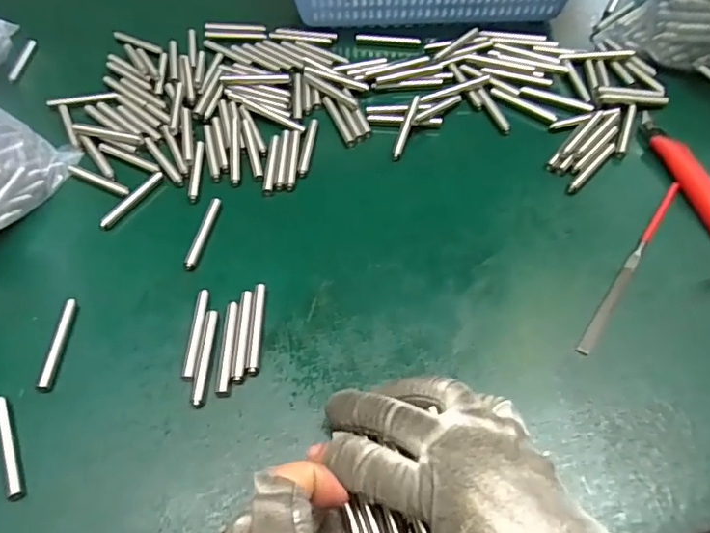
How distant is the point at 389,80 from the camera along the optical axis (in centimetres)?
45.3

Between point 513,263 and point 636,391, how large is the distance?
100 millimetres

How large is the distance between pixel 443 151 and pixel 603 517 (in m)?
0.262

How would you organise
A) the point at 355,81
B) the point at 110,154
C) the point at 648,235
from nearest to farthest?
1. the point at 648,235
2. the point at 110,154
3. the point at 355,81

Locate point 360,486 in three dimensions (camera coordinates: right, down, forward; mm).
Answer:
(2, 94, 231)

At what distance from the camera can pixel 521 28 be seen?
1.697ft

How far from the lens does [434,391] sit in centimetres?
26.2

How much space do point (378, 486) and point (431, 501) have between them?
2.3cm

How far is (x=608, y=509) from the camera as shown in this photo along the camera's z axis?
265 mm

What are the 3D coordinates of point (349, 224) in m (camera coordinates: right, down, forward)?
(-0.004, -0.029, 0.372)

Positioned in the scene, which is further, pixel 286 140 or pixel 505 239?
pixel 286 140

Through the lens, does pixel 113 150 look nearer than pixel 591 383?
No

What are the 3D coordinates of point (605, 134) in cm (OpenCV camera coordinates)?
(18.6, -9.8, 41.0)

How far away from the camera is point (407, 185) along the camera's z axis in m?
0.396

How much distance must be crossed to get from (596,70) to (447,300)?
0.268 m

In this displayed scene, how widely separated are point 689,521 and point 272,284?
250 millimetres

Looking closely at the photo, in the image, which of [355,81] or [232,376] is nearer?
[232,376]

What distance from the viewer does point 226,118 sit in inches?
16.98

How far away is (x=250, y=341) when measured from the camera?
314 mm

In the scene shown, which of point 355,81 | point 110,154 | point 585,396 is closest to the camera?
point 585,396

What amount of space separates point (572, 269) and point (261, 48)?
1.082ft

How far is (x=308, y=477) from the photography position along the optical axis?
0.213 m

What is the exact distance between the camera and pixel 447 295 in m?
0.337
